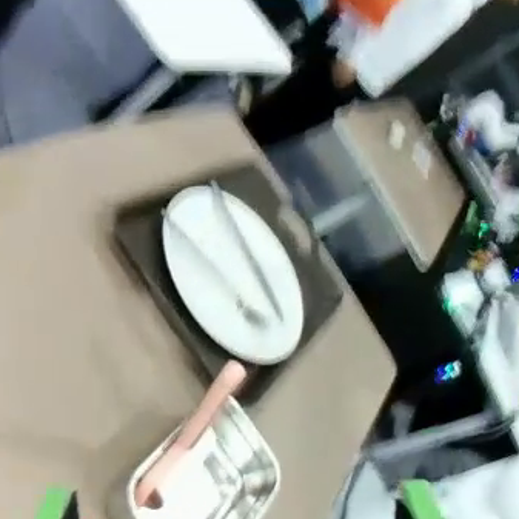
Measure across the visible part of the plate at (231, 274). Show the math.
Physical size ≈ 26.2 cm
Opposite edges: (179, 193), (288, 357)
Apparent size = √((288 - 179)² + (357 - 193)²) = 197 px
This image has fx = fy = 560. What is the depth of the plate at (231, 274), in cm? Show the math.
Distance from the camera = focal length · physical size / apparent size = 560 · 26.2 / 197 = 74.5 cm
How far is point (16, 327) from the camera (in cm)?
49.9
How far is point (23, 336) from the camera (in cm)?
50.2
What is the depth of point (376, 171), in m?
1.839
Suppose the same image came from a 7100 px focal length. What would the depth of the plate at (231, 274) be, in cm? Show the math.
Distance from the camera = focal length · physical size / apparent size = 7100 · 26.2 / 197 = 944.3 cm
